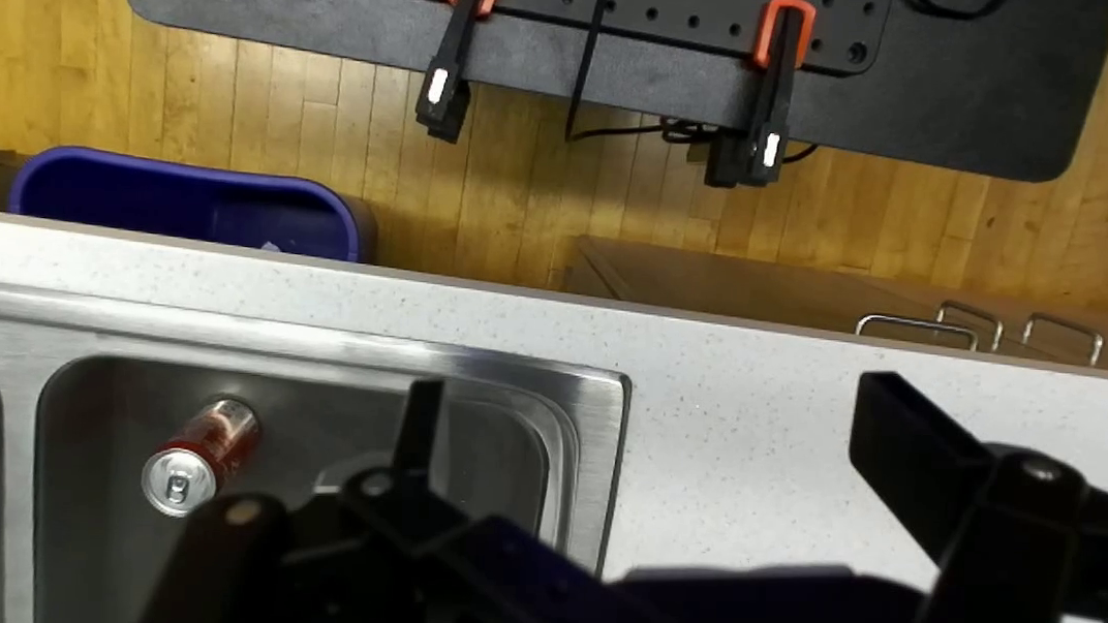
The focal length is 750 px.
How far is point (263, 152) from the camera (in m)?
1.31
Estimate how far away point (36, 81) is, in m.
1.29
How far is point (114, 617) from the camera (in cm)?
68.8
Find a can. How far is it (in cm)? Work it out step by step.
Position in the image: (212, 446)
Edges: (152, 506), (249, 409)
Size in the image = √((249 - 152)² + (506 - 409)²) = 137 px
Actual size ≈ 10.8 cm
Depth = focal length × actual size / size in the image = 750 × 10.8 / 137 = 59.1 cm
